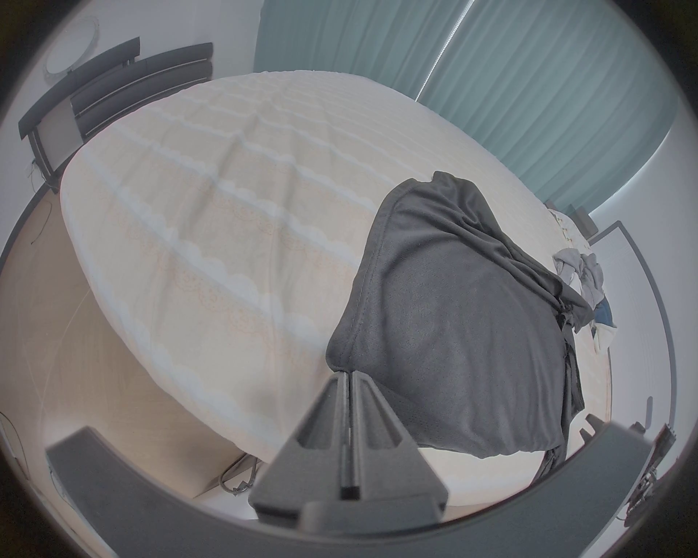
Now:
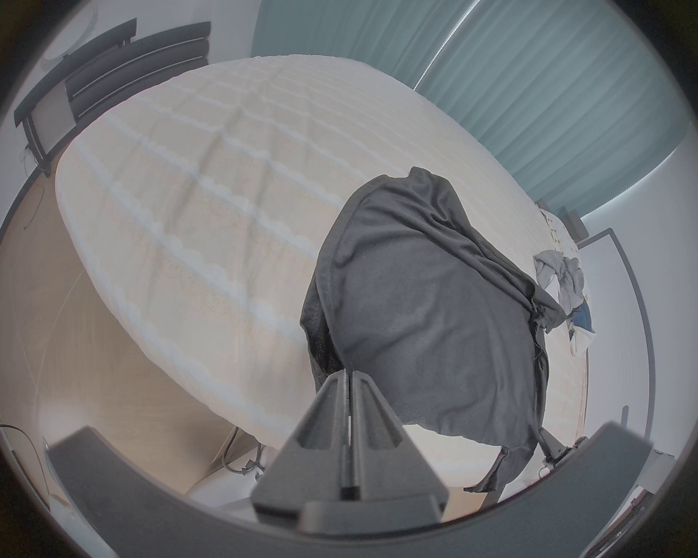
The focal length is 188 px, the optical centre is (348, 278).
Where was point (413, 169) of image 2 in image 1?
[437, 173]
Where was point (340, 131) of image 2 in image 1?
[359, 138]
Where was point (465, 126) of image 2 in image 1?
[468, 133]
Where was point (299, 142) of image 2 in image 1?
[321, 148]
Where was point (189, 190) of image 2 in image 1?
[207, 193]
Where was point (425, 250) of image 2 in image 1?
[462, 254]
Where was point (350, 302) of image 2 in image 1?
[399, 313]
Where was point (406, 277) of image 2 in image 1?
[450, 282]
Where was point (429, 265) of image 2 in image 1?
[468, 269]
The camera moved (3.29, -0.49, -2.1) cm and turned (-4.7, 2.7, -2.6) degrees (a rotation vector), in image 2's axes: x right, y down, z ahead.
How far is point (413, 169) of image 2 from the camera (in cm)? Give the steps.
Same point in image 1: (437, 173)
Lens distortion: too large to triangulate
Depth ≈ 29.6 cm
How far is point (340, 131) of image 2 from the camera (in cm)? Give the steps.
Same point in image 1: (359, 138)
Lens distortion: too large to triangulate
Depth ≈ 28.5 cm
